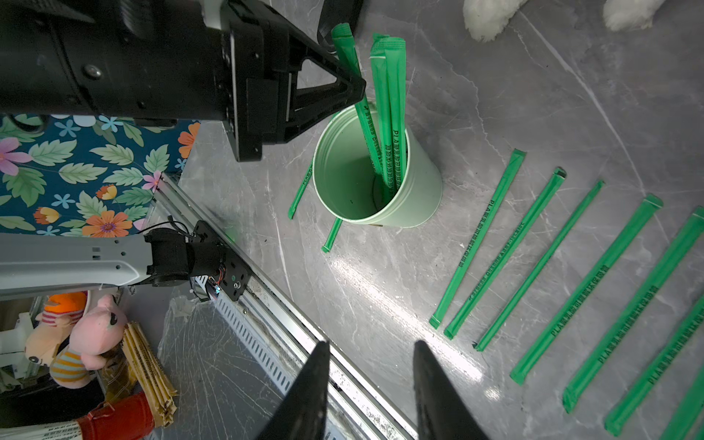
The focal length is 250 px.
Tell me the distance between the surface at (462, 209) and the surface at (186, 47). About 31.1 cm, straight-line.
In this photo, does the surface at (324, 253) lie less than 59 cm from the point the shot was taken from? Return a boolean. True
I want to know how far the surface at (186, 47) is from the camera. Close to 12.0 cm.
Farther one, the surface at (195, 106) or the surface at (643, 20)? The surface at (643, 20).
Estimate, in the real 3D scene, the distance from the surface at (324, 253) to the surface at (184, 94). Close to 32.0 cm.
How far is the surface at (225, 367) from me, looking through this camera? Close to 49.9 cm.
